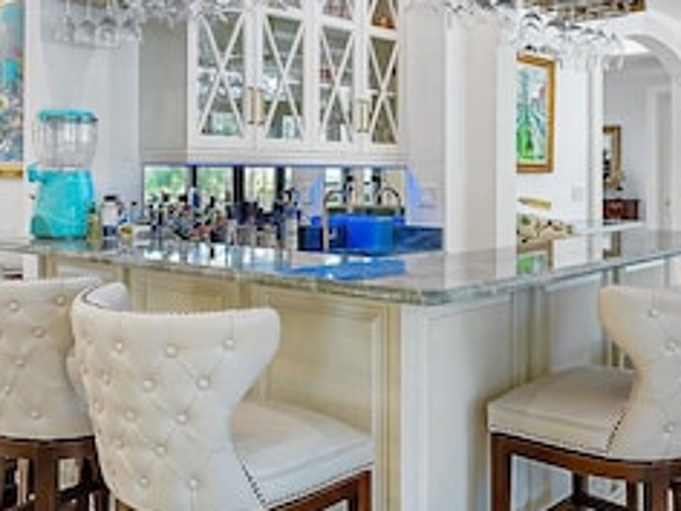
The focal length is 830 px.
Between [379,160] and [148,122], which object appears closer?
[148,122]

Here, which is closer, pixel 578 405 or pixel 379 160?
pixel 578 405

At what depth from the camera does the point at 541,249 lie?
286cm

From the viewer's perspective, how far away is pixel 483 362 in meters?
2.29

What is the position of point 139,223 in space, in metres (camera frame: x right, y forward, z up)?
(-0.76, 3.19, 0.13)

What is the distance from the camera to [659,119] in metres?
10.7

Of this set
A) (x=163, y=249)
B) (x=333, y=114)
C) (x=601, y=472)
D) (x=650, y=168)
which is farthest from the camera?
(x=650, y=168)

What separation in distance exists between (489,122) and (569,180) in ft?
8.86

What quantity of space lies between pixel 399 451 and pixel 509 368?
529mm

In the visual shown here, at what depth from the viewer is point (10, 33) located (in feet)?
11.0

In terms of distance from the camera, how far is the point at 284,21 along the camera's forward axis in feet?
12.8

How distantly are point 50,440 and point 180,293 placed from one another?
0.59 metres

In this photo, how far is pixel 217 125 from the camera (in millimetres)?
3594

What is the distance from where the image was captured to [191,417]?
1.63 metres

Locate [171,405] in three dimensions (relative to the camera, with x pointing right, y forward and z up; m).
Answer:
(-0.32, 1.62, -0.28)

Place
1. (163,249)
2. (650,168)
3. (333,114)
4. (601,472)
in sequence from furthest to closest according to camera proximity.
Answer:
(650,168), (333,114), (163,249), (601,472)

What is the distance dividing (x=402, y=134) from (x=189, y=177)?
1294 mm

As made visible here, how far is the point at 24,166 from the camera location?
3.30 m

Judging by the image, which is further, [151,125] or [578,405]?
[151,125]

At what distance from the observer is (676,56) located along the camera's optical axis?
300 inches

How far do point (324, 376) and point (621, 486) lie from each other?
141cm

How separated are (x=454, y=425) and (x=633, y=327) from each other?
21.7 inches

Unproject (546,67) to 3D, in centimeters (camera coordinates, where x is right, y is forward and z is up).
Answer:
(157, 615, 143)
